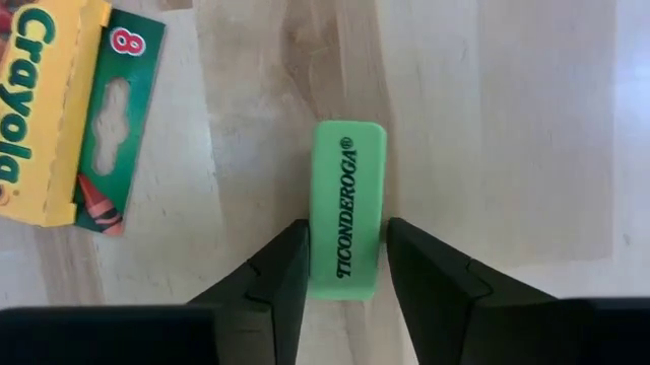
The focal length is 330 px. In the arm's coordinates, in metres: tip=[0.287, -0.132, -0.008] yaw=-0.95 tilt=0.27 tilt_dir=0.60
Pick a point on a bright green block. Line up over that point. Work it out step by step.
Bright green block: pixel (346, 193)
Spot straight below the gripper: (354, 236)
Error right in the picture ≈ -0.004 m
Error up in the picture ≈ 0.015 m
Picture right, in the arm's axes = (cos(yaw), sin(yaw)) = (cos(-0.95), sin(-0.95)) = (0.582, -0.813)
Picture up, in the arm's axes = (-sin(yaw), cos(yaw)) = (0.813, 0.582)
Move = error right * picture right + error up * picture up = -0.004 * (0.582, -0.813) + 0.015 * (0.813, 0.582) = (0.010, 0.012) m
Target = tip + move = (0.287, -0.132) + (0.010, 0.012) = (0.297, -0.120) m
Distance to move = sqrt(0.010^2 + 0.012^2) = 0.016 m
Lined up to begin with (within 0.02 m)? 0.016 < 0.02, so yes
